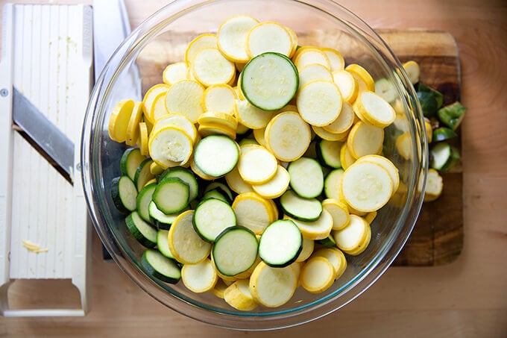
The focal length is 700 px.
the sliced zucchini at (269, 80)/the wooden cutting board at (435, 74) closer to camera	the sliced zucchini
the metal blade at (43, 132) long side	10.5 cm
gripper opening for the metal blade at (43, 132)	2.5 cm
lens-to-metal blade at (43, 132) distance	68.7 cm
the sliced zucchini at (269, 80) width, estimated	4.9 cm
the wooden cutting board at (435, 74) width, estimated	24.5 cm
